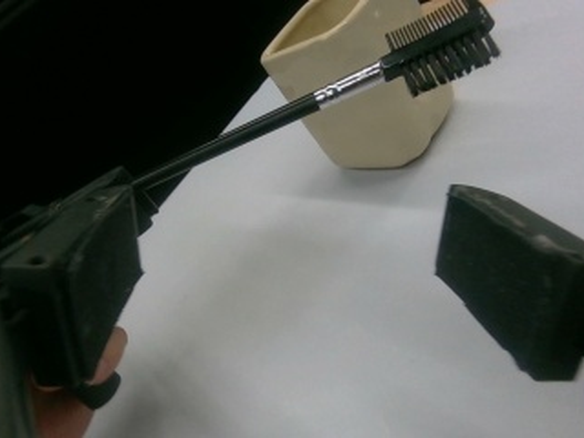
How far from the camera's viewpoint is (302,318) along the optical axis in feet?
0.796

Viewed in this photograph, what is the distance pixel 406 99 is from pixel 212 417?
223mm

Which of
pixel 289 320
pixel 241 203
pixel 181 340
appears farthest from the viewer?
pixel 241 203

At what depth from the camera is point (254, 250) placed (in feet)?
1.037

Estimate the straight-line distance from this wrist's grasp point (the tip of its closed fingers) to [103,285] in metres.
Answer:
0.053

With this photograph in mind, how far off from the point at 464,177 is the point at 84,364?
232mm

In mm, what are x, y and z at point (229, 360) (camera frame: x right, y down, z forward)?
(-41, 91, 252)

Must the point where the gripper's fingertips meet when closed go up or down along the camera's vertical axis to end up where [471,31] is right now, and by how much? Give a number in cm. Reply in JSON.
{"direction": "up", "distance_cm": 5.5}

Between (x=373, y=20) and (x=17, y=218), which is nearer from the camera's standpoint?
(x=17, y=218)

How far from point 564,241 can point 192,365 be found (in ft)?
0.808

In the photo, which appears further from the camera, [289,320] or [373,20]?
[289,320]

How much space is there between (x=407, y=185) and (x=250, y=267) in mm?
128

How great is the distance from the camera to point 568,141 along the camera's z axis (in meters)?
0.222

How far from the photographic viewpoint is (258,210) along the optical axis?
35.4 cm

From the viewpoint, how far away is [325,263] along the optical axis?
262mm

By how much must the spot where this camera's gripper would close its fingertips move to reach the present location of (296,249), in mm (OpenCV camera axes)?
(3, 15, 177)

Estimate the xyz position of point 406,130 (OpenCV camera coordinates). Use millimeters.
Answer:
(72, -56, 258)

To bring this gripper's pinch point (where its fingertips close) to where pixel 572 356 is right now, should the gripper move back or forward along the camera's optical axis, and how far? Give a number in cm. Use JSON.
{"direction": "back", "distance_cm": 3.9}

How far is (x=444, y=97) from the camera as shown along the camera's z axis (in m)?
0.278

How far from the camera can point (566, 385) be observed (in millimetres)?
151

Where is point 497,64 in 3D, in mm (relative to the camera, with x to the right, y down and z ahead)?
(149, -113, 301)

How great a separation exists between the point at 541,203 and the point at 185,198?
0.362 m

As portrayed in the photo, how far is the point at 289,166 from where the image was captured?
376 mm

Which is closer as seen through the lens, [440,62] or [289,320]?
[440,62]

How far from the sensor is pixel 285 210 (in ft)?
1.078

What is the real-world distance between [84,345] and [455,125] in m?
0.275

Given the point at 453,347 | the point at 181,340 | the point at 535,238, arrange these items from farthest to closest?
the point at 181,340 > the point at 453,347 > the point at 535,238
